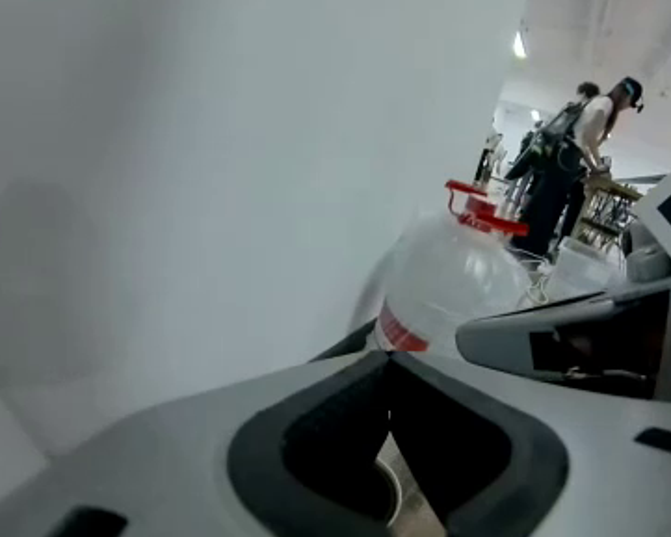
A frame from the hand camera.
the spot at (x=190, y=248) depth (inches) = 11.7
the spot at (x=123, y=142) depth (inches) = 7.7
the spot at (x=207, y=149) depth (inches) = 10.0
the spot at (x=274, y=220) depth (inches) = 14.4
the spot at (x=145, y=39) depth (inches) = 6.2
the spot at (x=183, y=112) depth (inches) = 8.5
